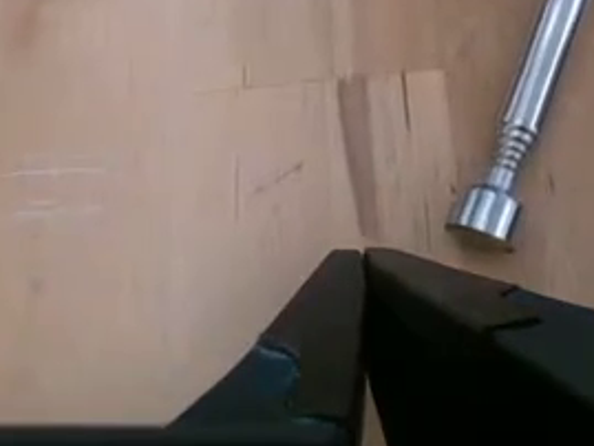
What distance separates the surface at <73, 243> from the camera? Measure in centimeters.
Roughly 11.4 cm.
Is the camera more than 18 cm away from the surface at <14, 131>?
no
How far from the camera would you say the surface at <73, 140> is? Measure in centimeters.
Around 11.7 cm.
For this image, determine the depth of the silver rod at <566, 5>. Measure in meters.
About 0.109 m.
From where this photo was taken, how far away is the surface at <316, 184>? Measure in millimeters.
Estimated at 111 mm.
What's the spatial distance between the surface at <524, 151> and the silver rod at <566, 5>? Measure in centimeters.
Roughly 2.4 cm.
